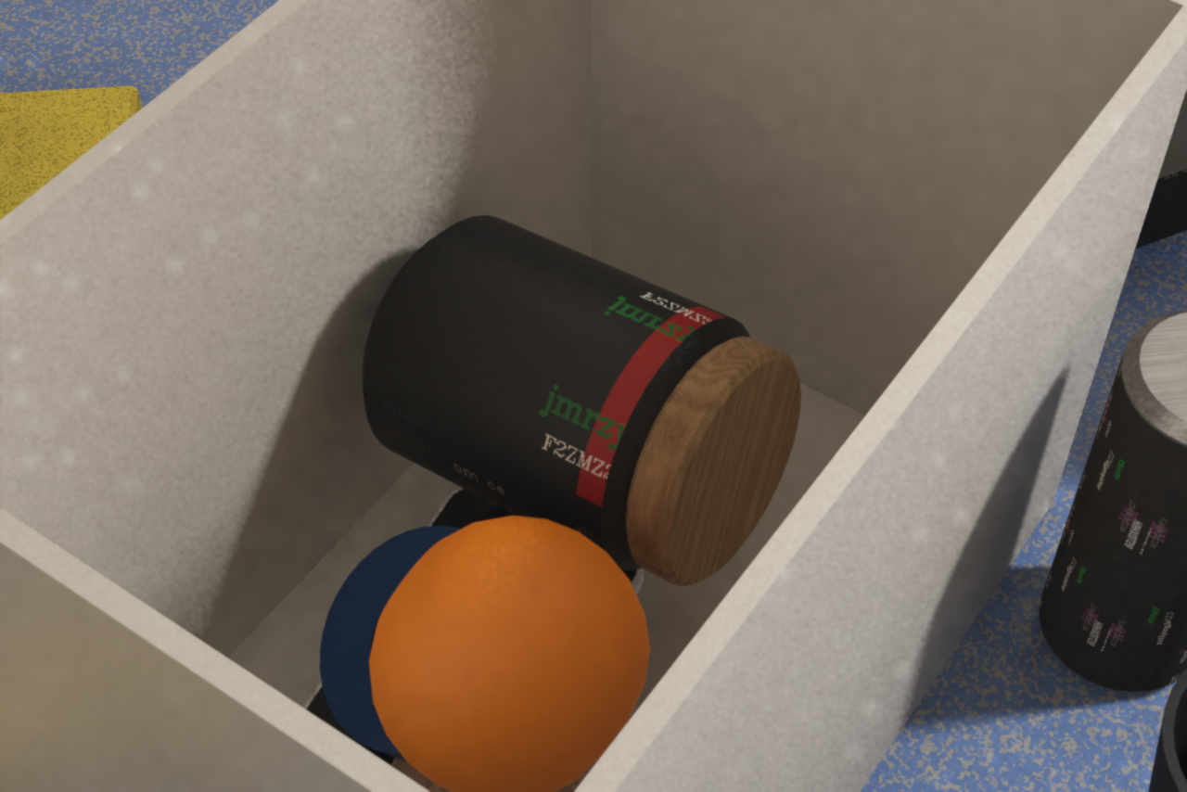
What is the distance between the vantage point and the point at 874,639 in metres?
0.480

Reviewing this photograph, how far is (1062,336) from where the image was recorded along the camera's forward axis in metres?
0.510

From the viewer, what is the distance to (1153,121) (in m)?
0.479

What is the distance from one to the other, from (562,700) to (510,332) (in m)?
0.126

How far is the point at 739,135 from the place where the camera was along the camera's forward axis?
0.609m

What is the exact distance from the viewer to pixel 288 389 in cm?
55.9

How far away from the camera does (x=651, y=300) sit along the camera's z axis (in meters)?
0.534

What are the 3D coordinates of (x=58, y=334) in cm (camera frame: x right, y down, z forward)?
(-13.2, -1.5, 45.4)

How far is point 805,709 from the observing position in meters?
0.445

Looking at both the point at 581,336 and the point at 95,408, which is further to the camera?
the point at 581,336

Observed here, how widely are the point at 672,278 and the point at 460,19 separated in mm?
167

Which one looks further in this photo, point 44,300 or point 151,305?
point 151,305

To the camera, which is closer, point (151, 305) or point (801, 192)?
point (151, 305)

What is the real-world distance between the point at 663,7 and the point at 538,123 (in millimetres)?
59

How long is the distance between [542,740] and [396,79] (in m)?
0.199

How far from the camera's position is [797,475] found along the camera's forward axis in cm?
65.0

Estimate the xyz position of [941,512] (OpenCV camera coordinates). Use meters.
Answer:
(0.091, 0.030, 0.478)
